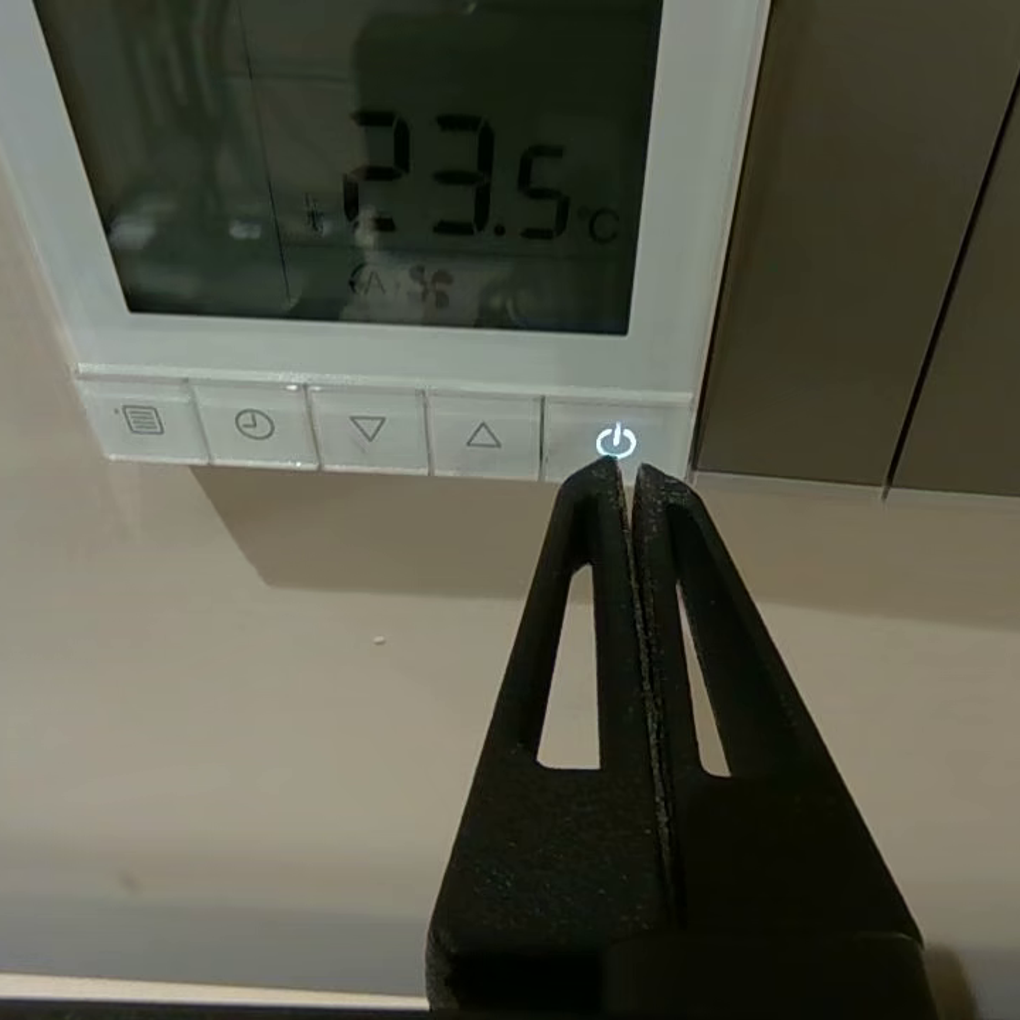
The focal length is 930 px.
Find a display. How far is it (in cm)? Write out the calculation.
Pixel: (364, 157)
Edge pixels: (85, 167), (643, 167)
Apparent size = 643 - 85 = 558 px
Actual size: about 6.5 cm
Distance from the camera = focal length * actual size / apparent size = 930 * 6.5 / 558 = 10.8 cm
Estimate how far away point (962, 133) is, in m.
0.104
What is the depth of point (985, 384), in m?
0.123
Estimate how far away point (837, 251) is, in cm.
11.4
